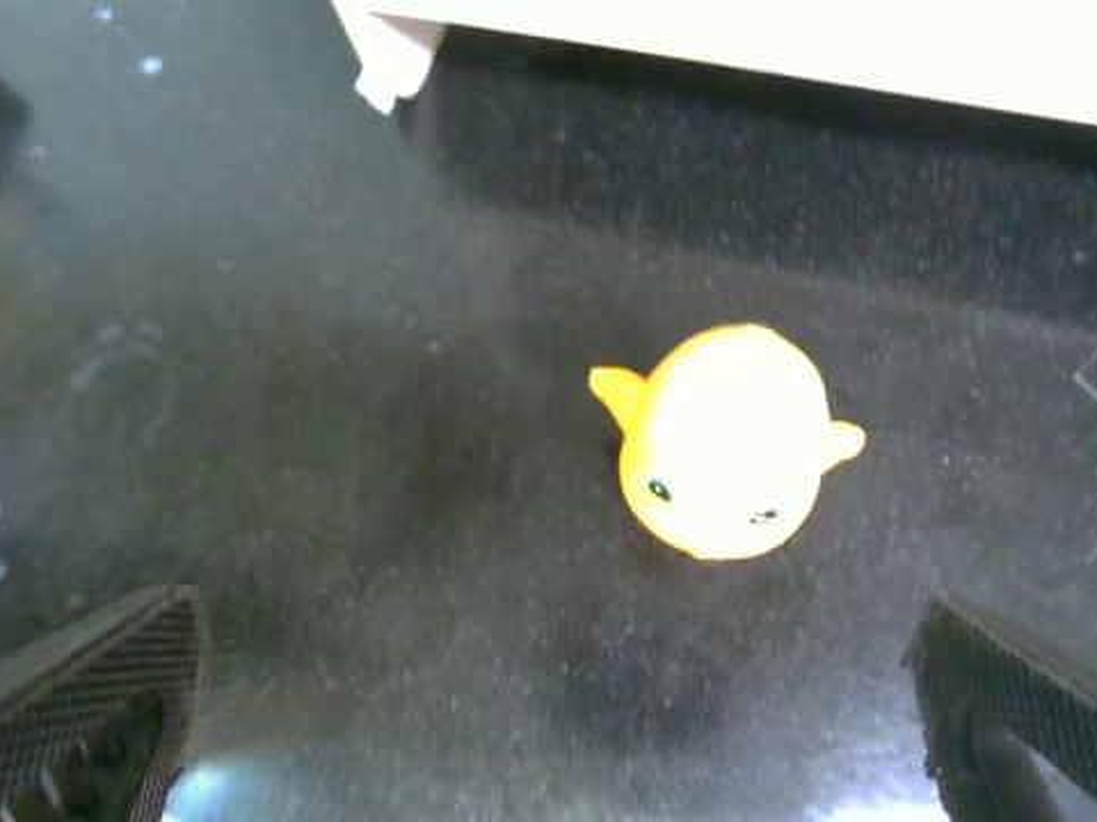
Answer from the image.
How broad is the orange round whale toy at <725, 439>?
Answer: 0.067 m
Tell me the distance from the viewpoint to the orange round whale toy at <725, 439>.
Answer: 0.208 m
